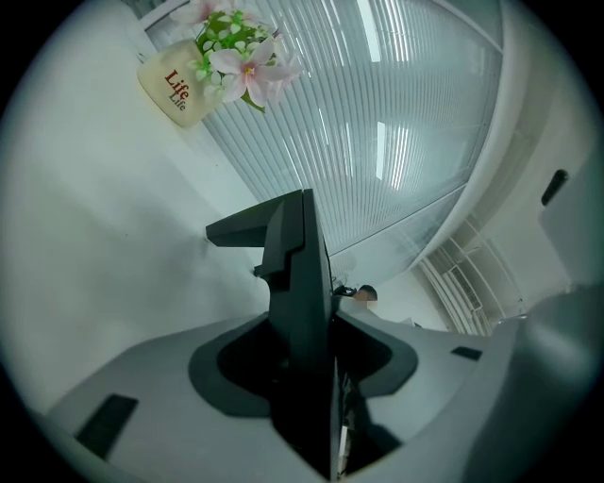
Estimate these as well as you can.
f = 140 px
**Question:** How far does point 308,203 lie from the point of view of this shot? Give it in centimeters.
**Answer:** About 10.3 cm from the camera.

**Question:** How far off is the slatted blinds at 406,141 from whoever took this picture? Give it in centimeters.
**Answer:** About 40.8 cm.

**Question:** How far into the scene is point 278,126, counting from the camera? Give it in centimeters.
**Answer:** 29.8 cm from the camera.

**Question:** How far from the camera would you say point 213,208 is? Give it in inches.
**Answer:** That's 6.9 in.

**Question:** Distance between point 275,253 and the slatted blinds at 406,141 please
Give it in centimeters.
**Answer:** It comes to 65.5 cm.

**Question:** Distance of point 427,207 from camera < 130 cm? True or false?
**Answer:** True

